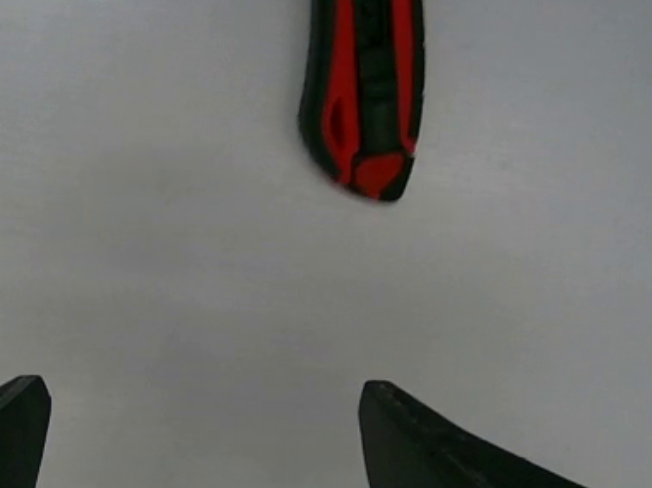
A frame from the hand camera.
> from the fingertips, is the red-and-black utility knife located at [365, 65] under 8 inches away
yes
